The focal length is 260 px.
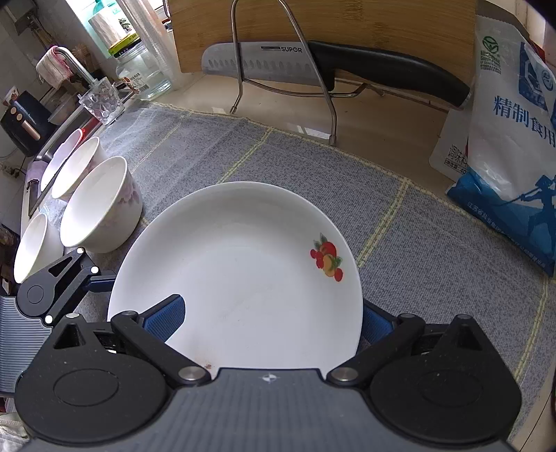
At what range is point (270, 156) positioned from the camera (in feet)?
0.782

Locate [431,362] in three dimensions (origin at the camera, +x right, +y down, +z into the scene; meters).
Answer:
(0.042, 0.032, 0.051)

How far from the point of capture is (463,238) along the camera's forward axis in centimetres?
14.6

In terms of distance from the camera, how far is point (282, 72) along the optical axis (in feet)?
0.710

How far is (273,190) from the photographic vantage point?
17.3cm

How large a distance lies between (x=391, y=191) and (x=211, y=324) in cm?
16.6

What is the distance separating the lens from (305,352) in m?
0.140

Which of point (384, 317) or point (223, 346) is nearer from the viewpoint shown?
point (384, 317)

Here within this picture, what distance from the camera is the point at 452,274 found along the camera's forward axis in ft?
0.455

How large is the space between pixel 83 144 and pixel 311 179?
0.363 metres

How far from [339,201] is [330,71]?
0.369 ft

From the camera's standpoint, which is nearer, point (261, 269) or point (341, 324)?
point (341, 324)

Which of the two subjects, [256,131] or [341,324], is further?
[256,131]

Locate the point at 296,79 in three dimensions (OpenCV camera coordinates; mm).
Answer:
(26, -152, 214)

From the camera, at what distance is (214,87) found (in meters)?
0.359

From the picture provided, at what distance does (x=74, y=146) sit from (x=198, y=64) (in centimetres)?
46.8

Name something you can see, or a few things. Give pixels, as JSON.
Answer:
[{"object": "glass", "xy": [101, 101]}, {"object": "salt bag", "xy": [514, 156]}]

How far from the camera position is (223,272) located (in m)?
0.190
